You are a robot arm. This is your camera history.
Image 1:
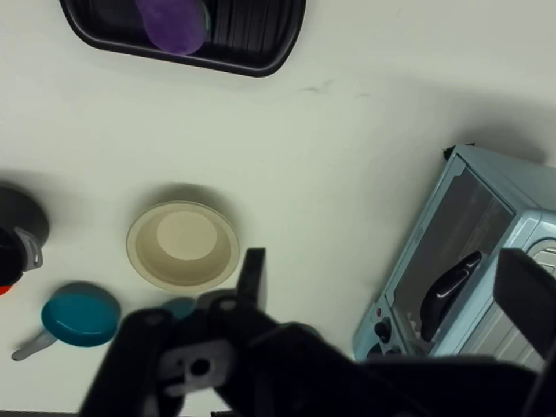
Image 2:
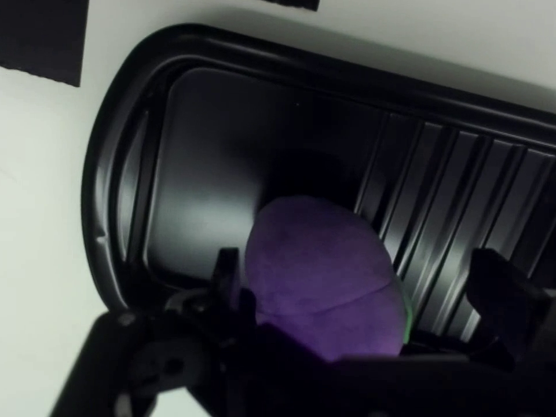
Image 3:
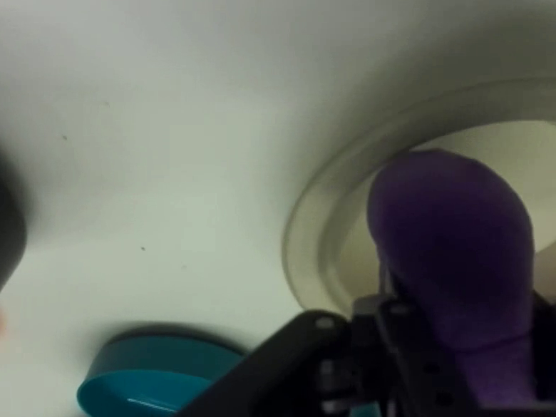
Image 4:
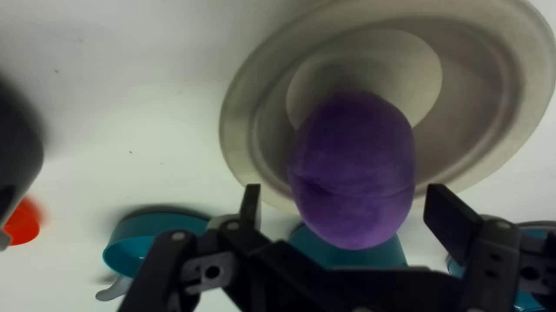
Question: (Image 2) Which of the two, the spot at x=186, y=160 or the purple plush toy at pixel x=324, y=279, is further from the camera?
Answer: the spot at x=186, y=160

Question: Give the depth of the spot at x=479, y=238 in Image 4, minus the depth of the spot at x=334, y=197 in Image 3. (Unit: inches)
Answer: -3.1 inches

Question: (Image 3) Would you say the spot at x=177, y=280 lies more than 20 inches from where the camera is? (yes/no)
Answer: no

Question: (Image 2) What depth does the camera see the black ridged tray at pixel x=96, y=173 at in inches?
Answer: 7.9 inches

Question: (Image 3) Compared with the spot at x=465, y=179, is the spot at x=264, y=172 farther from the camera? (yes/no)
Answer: yes

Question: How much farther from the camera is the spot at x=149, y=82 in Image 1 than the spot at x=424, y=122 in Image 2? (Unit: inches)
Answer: 12.5 inches

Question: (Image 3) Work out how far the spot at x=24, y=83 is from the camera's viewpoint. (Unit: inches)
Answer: 7.9 inches

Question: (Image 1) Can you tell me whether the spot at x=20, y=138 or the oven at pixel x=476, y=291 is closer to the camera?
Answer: the oven at pixel x=476, y=291

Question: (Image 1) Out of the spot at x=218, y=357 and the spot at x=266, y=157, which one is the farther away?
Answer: the spot at x=266, y=157

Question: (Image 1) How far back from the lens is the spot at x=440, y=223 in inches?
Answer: 22.5 inches

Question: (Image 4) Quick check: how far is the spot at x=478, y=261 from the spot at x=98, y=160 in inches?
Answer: 9.0 inches

